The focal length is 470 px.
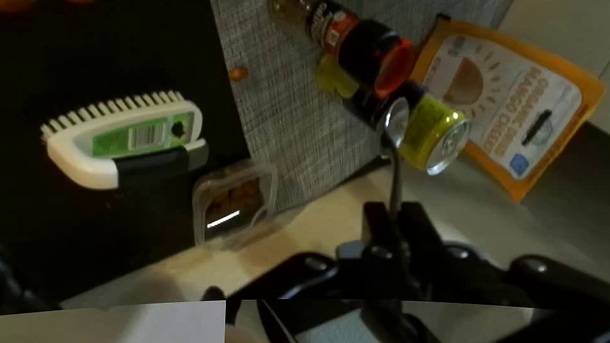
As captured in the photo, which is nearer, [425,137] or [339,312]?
[339,312]

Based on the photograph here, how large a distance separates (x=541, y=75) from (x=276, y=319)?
0.45 metres

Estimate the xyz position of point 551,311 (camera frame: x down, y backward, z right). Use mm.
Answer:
(29, -97, 51)

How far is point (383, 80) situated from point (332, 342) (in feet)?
0.73

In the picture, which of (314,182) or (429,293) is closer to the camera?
(429,293)

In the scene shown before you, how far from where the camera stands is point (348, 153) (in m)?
0.58

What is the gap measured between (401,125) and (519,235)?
14.26 inches

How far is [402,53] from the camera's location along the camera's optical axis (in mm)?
305

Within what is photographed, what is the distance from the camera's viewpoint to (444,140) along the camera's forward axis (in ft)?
1.22

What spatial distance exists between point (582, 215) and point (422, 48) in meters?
0.39

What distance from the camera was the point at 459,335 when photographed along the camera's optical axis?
10.1cm

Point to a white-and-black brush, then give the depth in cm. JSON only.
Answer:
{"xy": [87, 161], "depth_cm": 28.5}

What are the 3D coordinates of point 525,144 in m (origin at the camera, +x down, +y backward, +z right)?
(-0.029, -0.488, 0.230)

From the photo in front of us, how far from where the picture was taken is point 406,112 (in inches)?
14.61

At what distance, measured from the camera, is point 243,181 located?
1.427 feet

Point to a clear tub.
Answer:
[201,212]

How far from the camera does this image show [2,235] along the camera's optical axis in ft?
1.12

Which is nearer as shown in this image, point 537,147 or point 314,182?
point 537,147

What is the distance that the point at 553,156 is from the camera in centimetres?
47.1
